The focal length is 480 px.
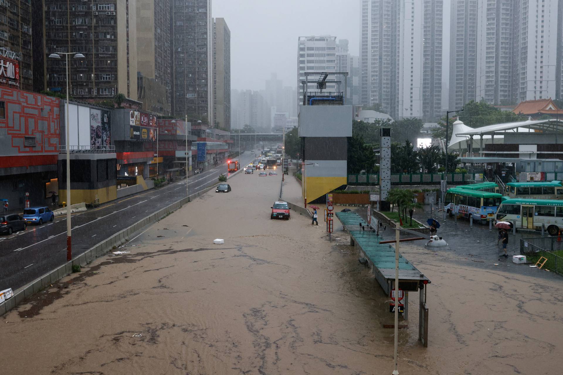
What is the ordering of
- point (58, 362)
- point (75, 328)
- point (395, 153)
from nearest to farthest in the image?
point (58, 362), point (75, 328), point (395, 153)

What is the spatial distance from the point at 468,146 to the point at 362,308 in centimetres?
6607

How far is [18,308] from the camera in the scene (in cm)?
1672

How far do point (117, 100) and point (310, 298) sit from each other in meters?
60.0

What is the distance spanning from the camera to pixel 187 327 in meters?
15.3

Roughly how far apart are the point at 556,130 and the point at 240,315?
62.2 m

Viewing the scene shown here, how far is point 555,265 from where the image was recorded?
22.1 metres

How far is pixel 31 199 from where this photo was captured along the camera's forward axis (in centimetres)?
4597

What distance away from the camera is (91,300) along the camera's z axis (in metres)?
17.9

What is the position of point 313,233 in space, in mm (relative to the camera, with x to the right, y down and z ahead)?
(2248, 3164, 33531)

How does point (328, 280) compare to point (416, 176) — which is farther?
point (416, 176)

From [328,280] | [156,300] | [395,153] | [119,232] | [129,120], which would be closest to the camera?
[156,300]

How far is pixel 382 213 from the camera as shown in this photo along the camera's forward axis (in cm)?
3928

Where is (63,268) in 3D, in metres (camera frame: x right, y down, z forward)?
(-9.37, 3.48, 20.73)

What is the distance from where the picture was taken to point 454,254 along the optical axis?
26156 millimetres

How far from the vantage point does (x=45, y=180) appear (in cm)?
4800

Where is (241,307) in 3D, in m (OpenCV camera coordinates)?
(-1.44, 4.31, 17.34)

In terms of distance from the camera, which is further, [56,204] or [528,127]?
[528,127]

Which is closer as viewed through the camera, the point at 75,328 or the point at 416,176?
the point at 75,328

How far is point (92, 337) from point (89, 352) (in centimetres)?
106

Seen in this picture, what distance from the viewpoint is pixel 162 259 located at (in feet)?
81.3

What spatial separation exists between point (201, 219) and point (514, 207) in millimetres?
23154

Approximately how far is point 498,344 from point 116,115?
199 ft
